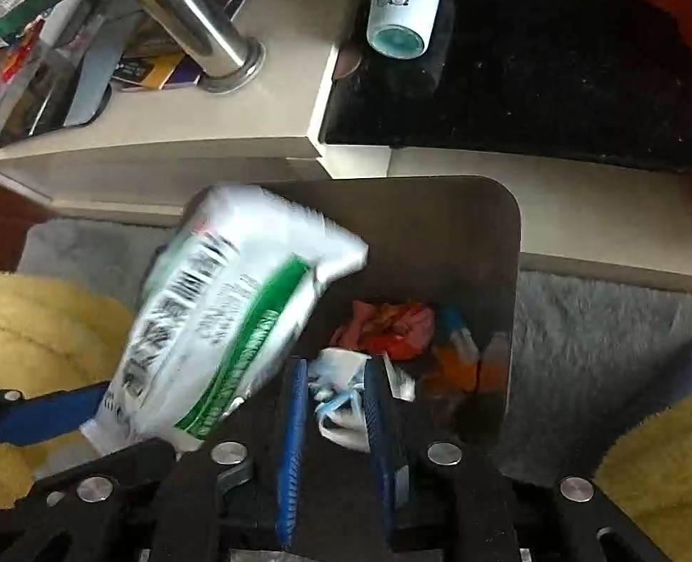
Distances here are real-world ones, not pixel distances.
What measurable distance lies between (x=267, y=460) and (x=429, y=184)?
0.529 feet

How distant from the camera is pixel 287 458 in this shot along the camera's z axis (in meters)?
0.081

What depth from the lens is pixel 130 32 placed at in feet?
1.056

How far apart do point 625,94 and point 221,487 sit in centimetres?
26.9

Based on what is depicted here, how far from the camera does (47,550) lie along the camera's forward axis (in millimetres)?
48

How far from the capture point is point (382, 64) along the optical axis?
0.253m

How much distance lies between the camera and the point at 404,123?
0.240m

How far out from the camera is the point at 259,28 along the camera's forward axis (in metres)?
0.285

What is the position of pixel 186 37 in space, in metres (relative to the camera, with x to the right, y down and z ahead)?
(-0.102, -0.156, 0.237)

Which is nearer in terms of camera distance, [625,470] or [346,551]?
[346,551]

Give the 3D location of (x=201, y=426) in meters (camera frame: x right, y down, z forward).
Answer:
(-0.052, 0.053, 0.147)

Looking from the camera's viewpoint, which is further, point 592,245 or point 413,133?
point 592,245

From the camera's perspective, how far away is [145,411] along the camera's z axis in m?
0.144

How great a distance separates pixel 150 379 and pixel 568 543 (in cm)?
13.7

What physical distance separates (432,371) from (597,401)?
0.164 metres

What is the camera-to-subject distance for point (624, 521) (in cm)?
5.6

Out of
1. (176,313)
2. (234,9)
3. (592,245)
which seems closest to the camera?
(176,313)
